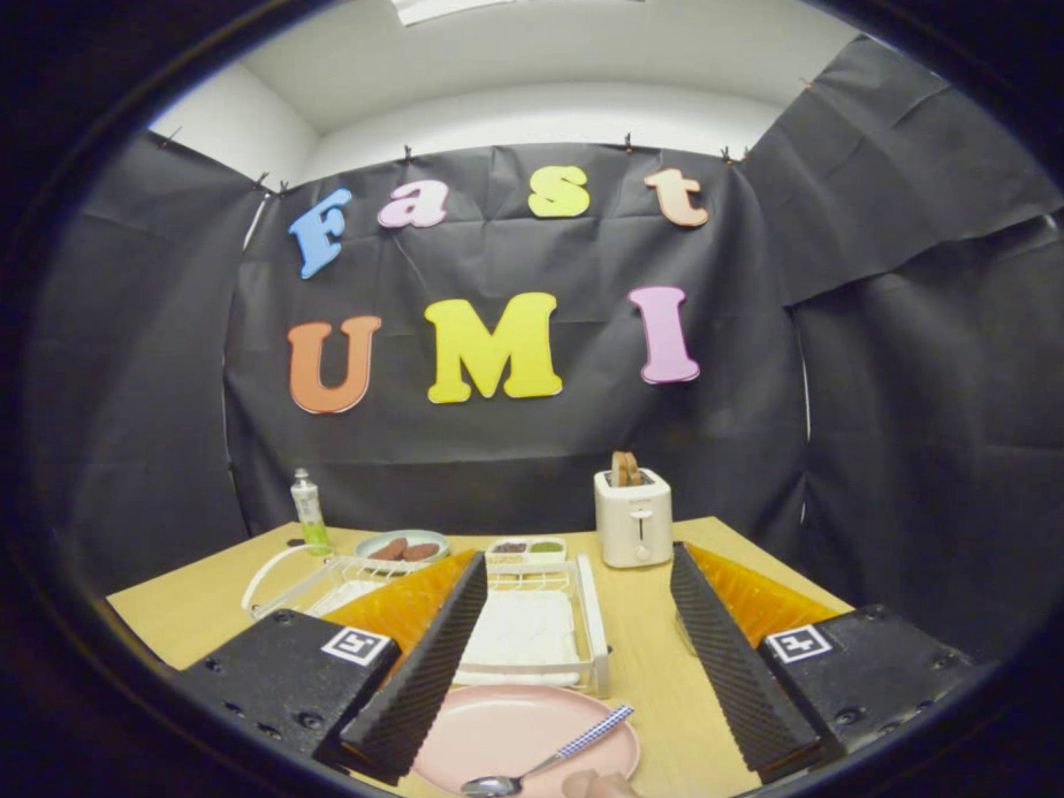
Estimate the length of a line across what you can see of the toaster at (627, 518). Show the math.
Real size ≈ 12.7 cm
Opposite edges: (595, 520), (670, 516)
Apparent size = √((670 − 595)² + (520 − 516)²) = 75 px
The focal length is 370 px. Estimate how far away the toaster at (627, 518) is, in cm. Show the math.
Distance = focal length × real size / apparent size = 370 × 12.7 / 75 = 62.7 cm
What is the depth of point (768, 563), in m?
0.529
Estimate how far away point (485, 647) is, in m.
0.338
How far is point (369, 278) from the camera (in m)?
0.861
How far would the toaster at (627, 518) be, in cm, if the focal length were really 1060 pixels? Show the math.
Distance = focal length × real size / apparent size = 1060 × 12.7 / 75 = 179.5 cm
